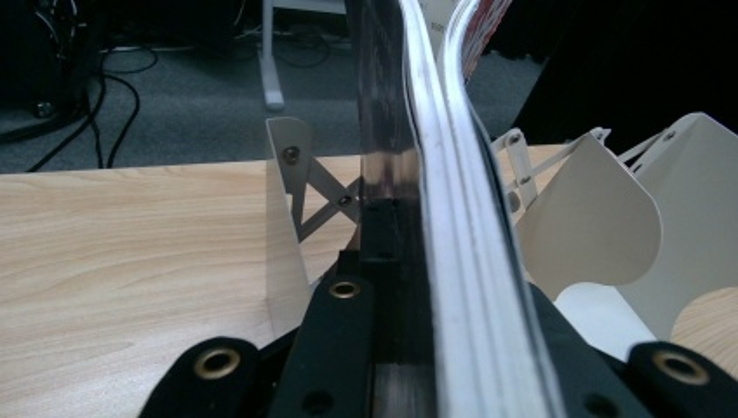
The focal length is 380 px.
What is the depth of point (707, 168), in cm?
30.0
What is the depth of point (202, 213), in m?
0.342
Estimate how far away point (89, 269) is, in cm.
28.7
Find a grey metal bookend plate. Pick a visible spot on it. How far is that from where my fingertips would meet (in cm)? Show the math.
Where the fingertips would meet: at (401, 234), depth ≈ 11.4 cm
Grey metal bookend plate: at (590, 222), depth ≈ 28.4 cm
Forward = object depth − fingertip depth = 28.4 − 11.4 = 17.0 cm
Right of the fingertips ≈ 15.8 cm
Down from the fingertips ≈ 0.2 cm
Distance = √(forward² + right² + down²) = √(17.0² + 15.8² + 0.2²) = 23.2 cm
